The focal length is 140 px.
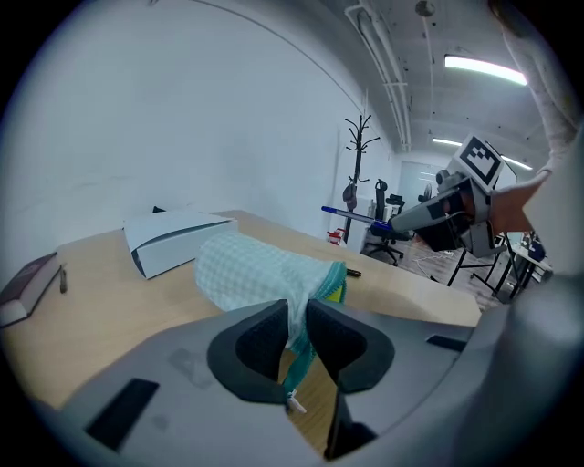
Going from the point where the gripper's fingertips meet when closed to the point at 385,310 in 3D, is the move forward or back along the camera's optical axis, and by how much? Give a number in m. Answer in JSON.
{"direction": "forward", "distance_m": 0.056}

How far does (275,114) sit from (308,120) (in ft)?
1.133

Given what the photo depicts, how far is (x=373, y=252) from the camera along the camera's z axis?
1.929 meters

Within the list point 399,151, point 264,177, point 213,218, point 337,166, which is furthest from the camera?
point 399,151

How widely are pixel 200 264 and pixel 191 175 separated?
631mm

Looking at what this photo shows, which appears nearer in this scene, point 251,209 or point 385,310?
point 385,310

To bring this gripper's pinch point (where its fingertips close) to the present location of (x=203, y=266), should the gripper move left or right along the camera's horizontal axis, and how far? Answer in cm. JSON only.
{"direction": "left", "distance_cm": 11.0}

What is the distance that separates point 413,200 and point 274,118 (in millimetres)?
4690

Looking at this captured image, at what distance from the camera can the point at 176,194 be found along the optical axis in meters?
0.513

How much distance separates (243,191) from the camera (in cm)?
75.6

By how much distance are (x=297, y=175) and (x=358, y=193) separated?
1.322 metres

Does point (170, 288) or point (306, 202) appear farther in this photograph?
point (306, 202)

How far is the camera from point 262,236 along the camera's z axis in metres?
0.402

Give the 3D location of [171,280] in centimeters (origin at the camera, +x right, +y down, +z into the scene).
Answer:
(-21.0, 8.1, 18.2)

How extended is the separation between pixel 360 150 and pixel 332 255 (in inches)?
54.94

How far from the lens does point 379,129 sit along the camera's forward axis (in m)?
2.091

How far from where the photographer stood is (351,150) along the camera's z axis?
1317mm

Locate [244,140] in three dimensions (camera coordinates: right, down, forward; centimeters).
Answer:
(-28.0, -51.7, 66.2)

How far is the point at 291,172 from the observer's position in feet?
3.179

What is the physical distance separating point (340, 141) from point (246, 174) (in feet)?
3.855

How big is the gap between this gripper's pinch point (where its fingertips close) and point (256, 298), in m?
0.046

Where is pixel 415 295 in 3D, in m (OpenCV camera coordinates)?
(0.219, 0.114, 0.189)

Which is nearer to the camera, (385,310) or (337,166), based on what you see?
(385,310)

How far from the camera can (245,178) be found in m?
0.745

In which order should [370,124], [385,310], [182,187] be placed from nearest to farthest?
[385,310]
[182,187]
[370,124]

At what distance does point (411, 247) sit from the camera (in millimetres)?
2371

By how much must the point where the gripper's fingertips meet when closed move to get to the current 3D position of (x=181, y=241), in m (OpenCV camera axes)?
(-0.222, -0.038, 0.108)
